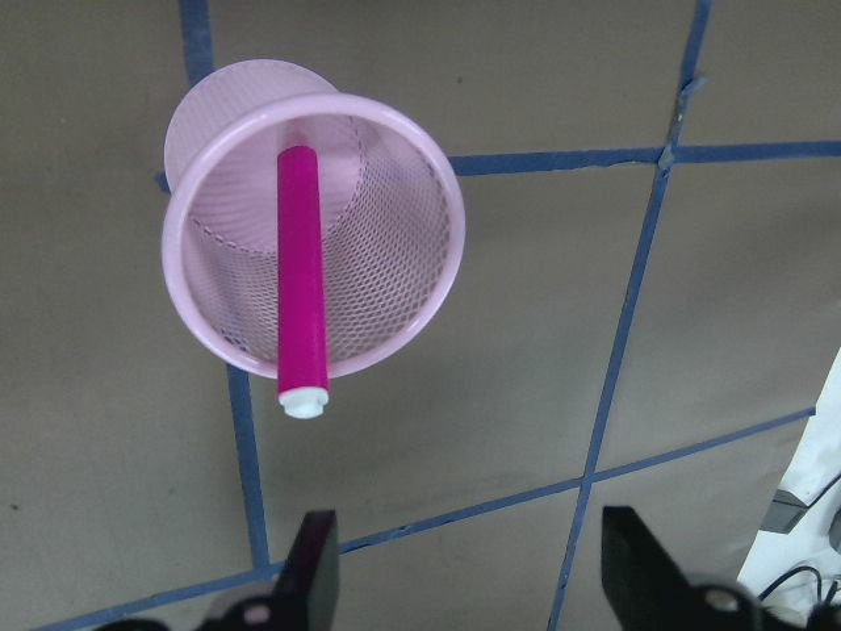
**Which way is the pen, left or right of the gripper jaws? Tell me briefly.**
Going by the photo, left.

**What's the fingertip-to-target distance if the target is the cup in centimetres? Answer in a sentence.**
It measures 9 cm.

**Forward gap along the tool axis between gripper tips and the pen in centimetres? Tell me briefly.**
Approx. 4 cm.

